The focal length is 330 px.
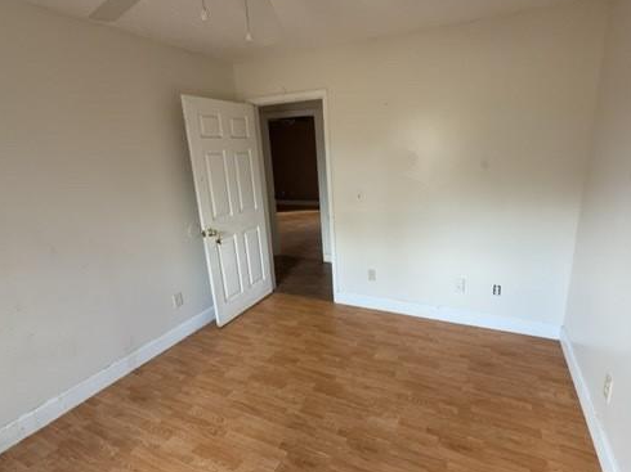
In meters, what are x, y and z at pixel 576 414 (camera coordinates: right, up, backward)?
(1.46, -1.00, -1.71)

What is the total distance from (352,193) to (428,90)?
41.3 inches

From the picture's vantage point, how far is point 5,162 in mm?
1862

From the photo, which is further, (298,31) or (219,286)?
(219,286)

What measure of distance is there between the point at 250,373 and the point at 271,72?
256 centimetres

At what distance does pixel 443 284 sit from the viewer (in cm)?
276

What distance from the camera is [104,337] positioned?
7.78 ft

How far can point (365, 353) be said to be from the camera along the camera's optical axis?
247 cm

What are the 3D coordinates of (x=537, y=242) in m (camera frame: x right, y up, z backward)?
(1.66, -0.05, -2.30)

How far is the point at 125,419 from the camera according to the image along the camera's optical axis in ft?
6.75

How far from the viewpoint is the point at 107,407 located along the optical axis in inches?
86.1

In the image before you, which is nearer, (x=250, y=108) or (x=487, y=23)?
(x=487, y=23)

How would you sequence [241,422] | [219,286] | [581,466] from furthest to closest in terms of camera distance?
1. [219,286]
2. [241,422]
3. [581,466]

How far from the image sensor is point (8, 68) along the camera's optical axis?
1847 mm

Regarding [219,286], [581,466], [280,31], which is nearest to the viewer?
[581,466]

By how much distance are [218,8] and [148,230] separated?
5.19ft

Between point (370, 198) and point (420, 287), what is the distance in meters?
0.91

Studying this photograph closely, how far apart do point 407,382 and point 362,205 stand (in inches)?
59.6

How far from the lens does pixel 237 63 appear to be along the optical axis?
3.20 m

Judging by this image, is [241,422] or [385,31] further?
[385,31]

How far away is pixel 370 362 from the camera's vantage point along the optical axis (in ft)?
7.73

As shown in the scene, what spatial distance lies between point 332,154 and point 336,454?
2.24 meters

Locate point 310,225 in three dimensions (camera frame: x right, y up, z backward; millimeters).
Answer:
(-55, 214, -6806)
